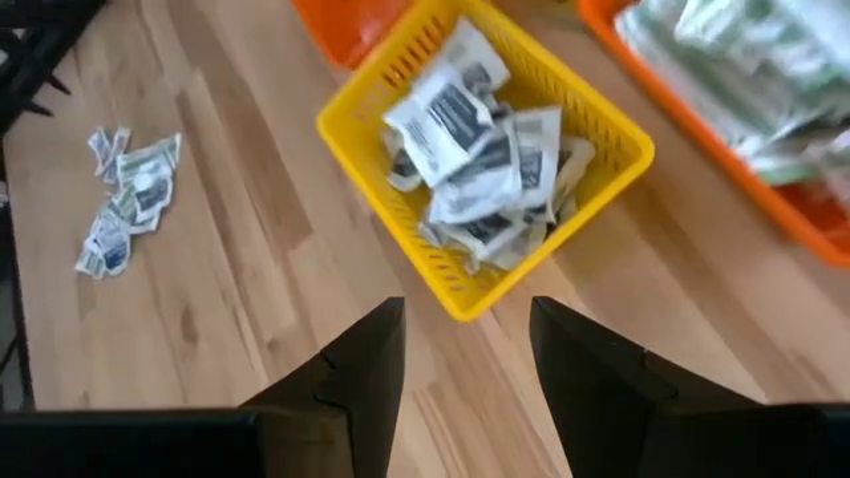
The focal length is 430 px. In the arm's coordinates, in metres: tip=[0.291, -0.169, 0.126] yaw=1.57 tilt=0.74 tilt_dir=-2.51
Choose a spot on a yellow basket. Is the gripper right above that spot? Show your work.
Yellow basket: at (545, 84)
Where the gripper would land: (575, 324)
Offset right in the image ≈ 0.001 m
Offset up in the image ≈ 0.119 m
Image right, in the arm's axes = (cos(yaw), sin(yaw)) = (cos(1.57), sin(1.57)) = (0.001, 1.000)
Image up, in the arm's axes = (-sin(yaw), cos(yaw)) = (-1.000, 0.001)
Move = offset right × image right + offset up × image up = 0.001 × (0.001, 1.000) + 0.119 × (-1.000, 0.001) = (-0.119, 0.001) m
Target = tip + move = (0.291, -0.169) + (-0.119, 0.001) = (0.172, -0.168) m
Distance to move = √((-0.119)² + 0.001²) = 0.119 m
Lined up (within 0.02 m)? 0.119 ≥ 0.02, so no
